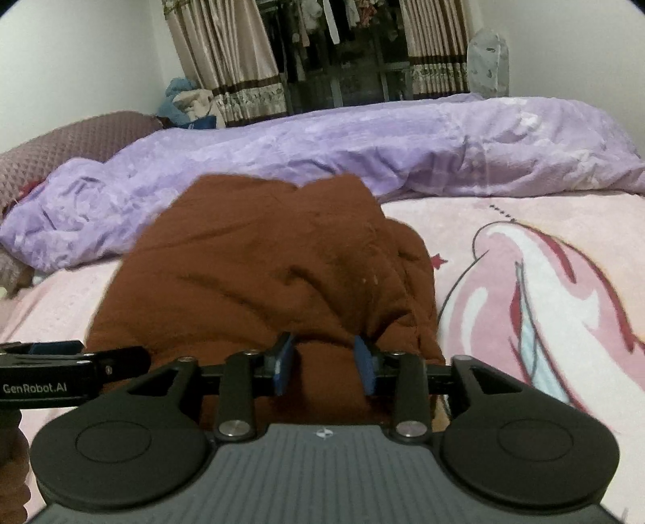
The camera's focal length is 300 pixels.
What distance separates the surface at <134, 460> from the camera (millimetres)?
40

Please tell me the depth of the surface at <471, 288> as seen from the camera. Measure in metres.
0.266

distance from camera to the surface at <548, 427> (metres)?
0.045

